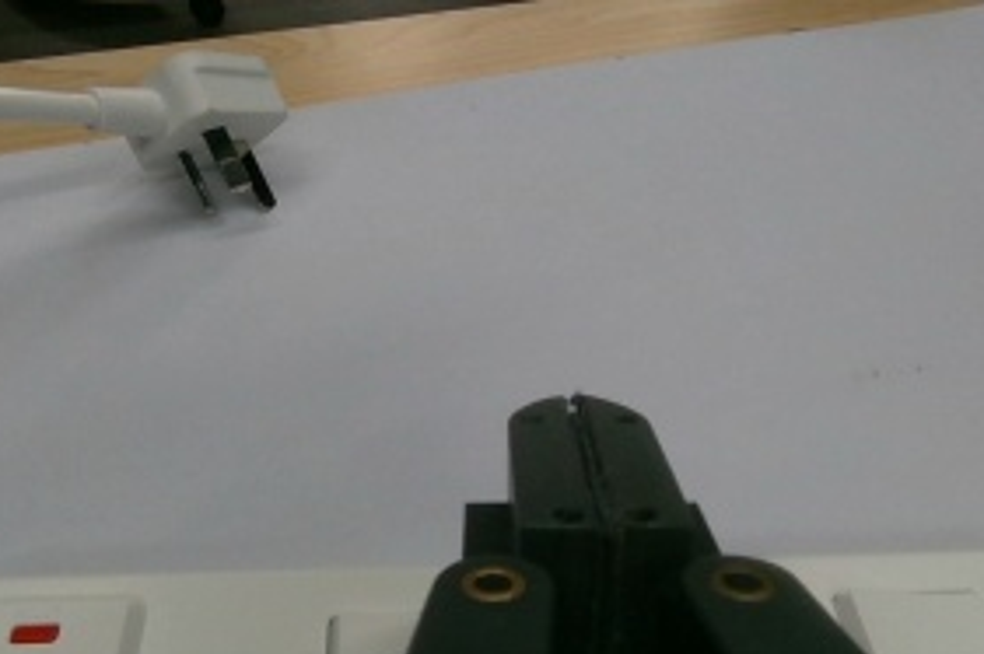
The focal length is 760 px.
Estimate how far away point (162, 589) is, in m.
0.123
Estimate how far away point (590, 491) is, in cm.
8.7
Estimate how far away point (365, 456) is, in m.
0.173
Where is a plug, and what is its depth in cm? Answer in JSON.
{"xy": [218, 92], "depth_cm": 19.6}
